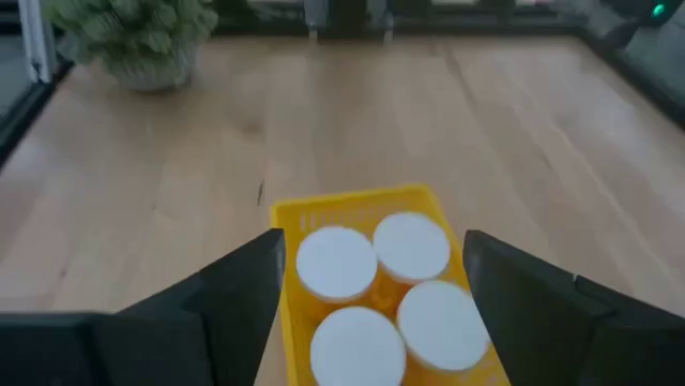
Would translating the gripper in the image's +x direction increase its horizontal distance from the white bottle cap at (336, 255)? yes
Toward the white bottle cap at (336, 255), how far does the basket at (355, 209) need to go in each camera direction: left/right, up/down, forward/back? (in centimeters) Roughly is fine. left by 1 cm / down by 2 cm / back by 5 cm
